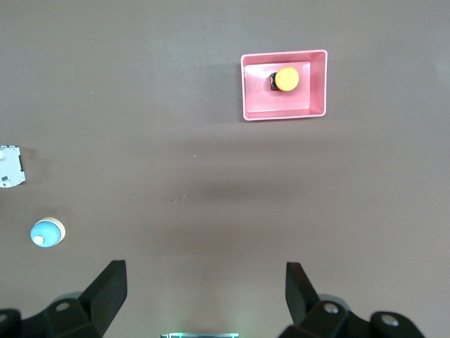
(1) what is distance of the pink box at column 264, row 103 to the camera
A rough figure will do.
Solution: 54 cm
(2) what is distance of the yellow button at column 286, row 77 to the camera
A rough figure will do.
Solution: 45 cm
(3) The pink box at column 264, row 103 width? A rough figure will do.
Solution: 15 cm
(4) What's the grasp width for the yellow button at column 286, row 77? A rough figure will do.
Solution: 4 cm
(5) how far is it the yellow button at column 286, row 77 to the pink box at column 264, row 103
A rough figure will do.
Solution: 10 cm
